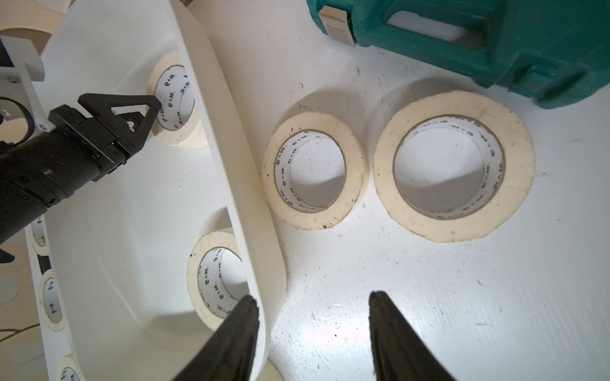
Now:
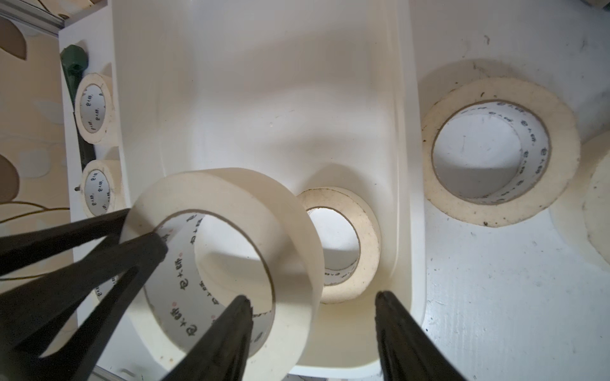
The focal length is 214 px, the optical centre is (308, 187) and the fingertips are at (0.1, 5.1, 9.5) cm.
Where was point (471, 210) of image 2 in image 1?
[312, 218]
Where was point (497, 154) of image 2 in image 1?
[334, 166]
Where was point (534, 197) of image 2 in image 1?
[347, 194]
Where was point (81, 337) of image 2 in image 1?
out of view
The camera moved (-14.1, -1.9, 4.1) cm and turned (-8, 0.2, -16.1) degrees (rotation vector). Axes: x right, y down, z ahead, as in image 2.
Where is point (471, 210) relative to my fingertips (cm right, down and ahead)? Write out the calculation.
In image 1: (312, 218)
Lens distortion: small
Without the rotation = (312, 218) rotated by (8, -0.2, 16.1) degrees = (307, 188)
Parallax in x = 307 - 471 = -164 px
Pixels from centre = 307 - 308 = -1 px
Depth = (focal length · move right - pixels from centre · move ahead) / parallax = (214 · (-14.1) - (-1) · 4.1) / (-164) = (-3017.4 - (-4.1)) / (-164) = -3013.3 / (-164) = 18.4 cm
Right of the camera = (x - centre x) · depth / focal length = (471 - 308) · 18.4 / 214 = 14.0 cm
Down from the camera = (y - centre y) · depth / focal length = (210 - 187) · 18.4 / 214 = 2.0 cm
Offset = (right, down, depth) - fingertips = (14.0, 2.0, 18.4) - (0.1, 5.1, 9.5) = (13.9, -3.1, 8.9) cm
Would closing now pinch that exact spot? no
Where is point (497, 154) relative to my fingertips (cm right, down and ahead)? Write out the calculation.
In image 1: (334, 166)
Lens distortion: small
Without the rotation = (334, 166) rotated by (8, -0.2, 16.1) degrees = (343, 144)
Parallax in x = 343 - 497 = -154 px
Pixels from centre = 343 - 308 = 35 px
Depth = (focal length · move right - pixels from centre · move ahead) / parallax = (214 · (-14.1) - 35 · 4.1) / (-154) = (-3017.4 - 143.5) / (-154) = -3160.9 / (-154) = 20.5 cm
Right of the camera ≈ 18.1 cm
Down from the camera ≈ -2.9 cm
Offset = (right, down, depth) - fingertips = (18.1, -2.9, 20.5) - (0.1, 5.1, 9.5) = (18.0, -8.0, 11.0) cm
Would closing now pinch that exact spot? no
